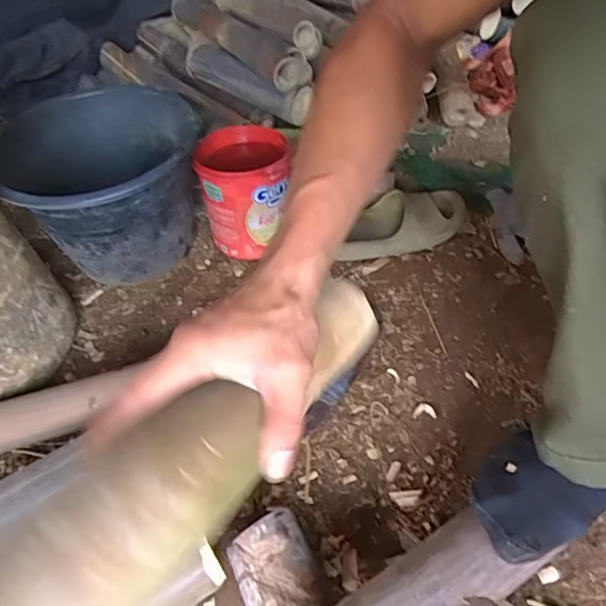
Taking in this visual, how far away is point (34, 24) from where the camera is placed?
1.039 m

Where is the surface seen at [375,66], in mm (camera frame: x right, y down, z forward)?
(51, -168, 349)

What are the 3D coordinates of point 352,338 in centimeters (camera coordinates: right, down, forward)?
(3.8, 2.6, 37.3)

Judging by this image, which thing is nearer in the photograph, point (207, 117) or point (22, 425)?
point (22, 425)

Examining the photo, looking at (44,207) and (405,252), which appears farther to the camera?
(405,252)

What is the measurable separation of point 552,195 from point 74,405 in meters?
0.535

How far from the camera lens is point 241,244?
759 millimetres

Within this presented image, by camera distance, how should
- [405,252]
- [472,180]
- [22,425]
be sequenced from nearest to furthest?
[22,425] → [405,252] → [472,180]

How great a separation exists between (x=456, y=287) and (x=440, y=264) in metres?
0.049

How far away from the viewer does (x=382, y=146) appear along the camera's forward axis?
0.350m

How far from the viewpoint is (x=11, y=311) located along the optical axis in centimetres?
57.7

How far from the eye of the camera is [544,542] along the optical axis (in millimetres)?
388

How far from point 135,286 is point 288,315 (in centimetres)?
52.9

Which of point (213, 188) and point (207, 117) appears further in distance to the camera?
point (207, 117)

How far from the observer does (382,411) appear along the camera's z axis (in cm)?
58.9

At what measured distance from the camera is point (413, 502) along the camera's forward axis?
0.514 metres

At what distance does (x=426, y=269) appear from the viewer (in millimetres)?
742

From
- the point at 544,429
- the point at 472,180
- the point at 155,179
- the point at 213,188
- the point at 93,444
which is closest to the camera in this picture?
the point at 93,444

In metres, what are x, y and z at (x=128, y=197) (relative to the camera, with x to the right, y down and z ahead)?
(-0.216, -0.130, 0.611)

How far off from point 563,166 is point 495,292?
52.6 centimetres

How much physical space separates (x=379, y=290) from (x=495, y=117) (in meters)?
0.559

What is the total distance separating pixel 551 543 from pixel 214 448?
0.302 meters

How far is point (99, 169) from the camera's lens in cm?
82.7
